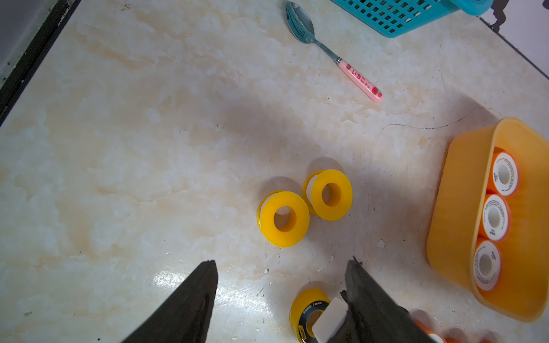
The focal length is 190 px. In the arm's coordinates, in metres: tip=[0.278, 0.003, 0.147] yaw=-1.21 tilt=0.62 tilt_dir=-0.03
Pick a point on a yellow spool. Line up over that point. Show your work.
Yellow spool: at (284, 236)
Going straight down, the gripper lands at: (246, 224)
Gap right in the image ~ 0.039 m
Gap up in the image ~ -0.010 m
Image right, in the arm's axes = (cos(yaw), sin(yaw)) = (cos(-1.21), sin(-1.21)) = (0.353, -0.936)
Image up, in the arm's axes = (-sin(yaw), cos(yaw)) = (0.936, 0.353)
Move = gap right * image right + gap up * image up = 0.039 * (0.353, -0.936) + (-0.010) * (0.936, 0.353) = (0.004, -0.040) m
Target = tip + move = (0.278, 0.003) + (0.004, -0.040) = (0.282, -0.037) m
Distance to move = sqrt(0.004**2 + (-0.040)**2) = 0.040 m
Lined up before the move (within 0.02 m)? 0.040 >= 0.02, so no
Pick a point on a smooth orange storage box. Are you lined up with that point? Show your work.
Smooth orange storage box: at (456, 244)
Going straight down, the gripper lands at: (246, 224)
Gap right in the image ~ 0.264 m
Gap up in the image ~ -0.030 m
Image right, in the arm's axes = (cos(yaw), sin(yaw)) = (cos(-1.21), sin(-1.21)) = (0.353, -0.936)
Image up, in the arm's axes = (-sin(yaw), cos(yaw)) = (0.936, 0.353)
Move = gap right * image right + gap up * image up = 0.264 * (0.353, -0.936) + (-0.030) * (0.936, 0.353) = (0.065, -0.258) m
Target = tip + move = (0.278, 0.003) + (0.065, -0.258) = (0.343, -0.255) m
Distance to move = sqrt(0.065**2 + (-0.258)**2) = 0.266 m
Lined up (within 0.02 m)? 0.266 >= 0.02, so no
